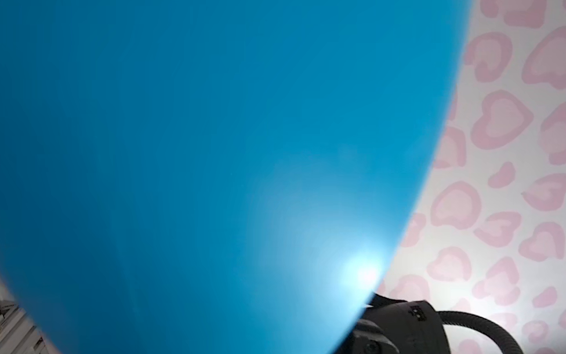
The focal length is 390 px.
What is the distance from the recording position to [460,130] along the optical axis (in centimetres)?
62.2

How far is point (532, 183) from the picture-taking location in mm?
654

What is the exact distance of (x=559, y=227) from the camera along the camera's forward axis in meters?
0.675

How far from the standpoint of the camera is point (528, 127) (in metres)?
0.632

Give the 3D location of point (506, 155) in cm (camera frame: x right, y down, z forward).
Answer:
(30.1, -2.0, 63.9)

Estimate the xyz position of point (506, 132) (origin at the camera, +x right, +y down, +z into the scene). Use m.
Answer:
(0.294, -0.049, 0.630)

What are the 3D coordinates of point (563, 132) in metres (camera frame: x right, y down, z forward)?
(0.366, -0.047, 0.641)

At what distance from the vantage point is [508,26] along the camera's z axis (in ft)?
1.951

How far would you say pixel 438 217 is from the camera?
649mm

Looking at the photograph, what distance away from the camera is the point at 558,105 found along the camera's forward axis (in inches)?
24.79

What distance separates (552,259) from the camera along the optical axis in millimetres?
685

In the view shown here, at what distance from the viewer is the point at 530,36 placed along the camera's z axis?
602mm
